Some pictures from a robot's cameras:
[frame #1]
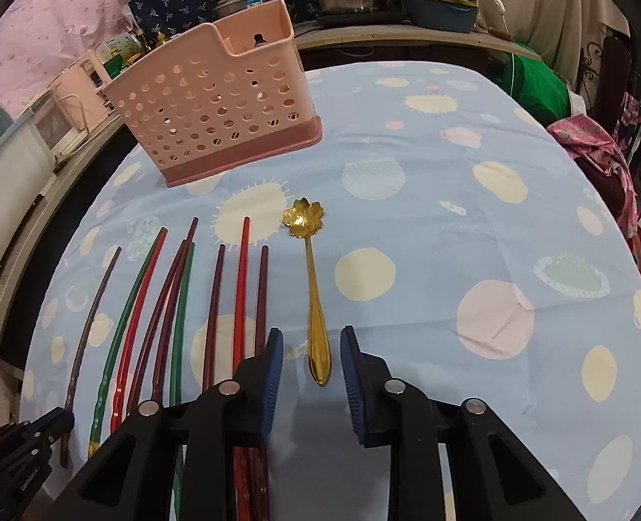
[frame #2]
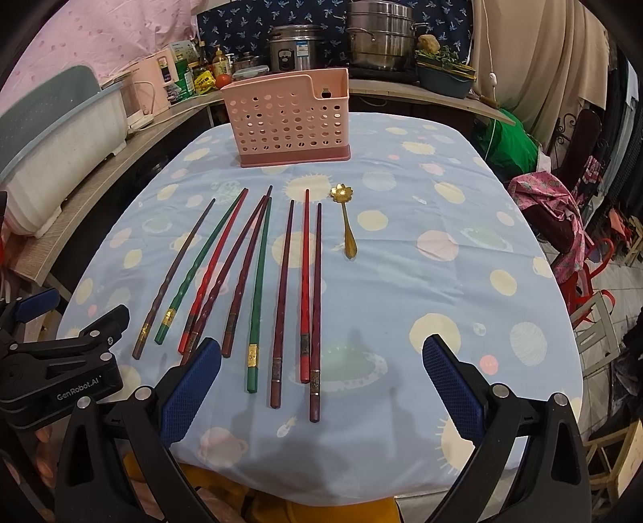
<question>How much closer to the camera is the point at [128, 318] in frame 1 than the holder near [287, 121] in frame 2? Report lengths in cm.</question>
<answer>14.3</answer>
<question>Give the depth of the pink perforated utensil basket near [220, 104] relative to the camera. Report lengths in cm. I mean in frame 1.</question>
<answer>19.5</answer>
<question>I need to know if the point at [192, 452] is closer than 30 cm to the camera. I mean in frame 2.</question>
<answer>yes</answer>
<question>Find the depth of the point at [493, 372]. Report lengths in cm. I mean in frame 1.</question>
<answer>10.5</answer>
